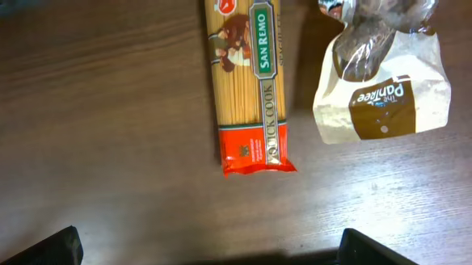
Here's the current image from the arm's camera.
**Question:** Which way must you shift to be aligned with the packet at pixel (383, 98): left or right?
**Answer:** For the packet at pixel (383, 98), it's right.

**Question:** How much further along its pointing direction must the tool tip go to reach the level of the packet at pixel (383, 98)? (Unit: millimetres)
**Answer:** 217 mm more.

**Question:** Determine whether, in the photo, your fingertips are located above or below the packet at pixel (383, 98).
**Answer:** The fingertips appear below the packet at pixel (383, 98) in the photo.

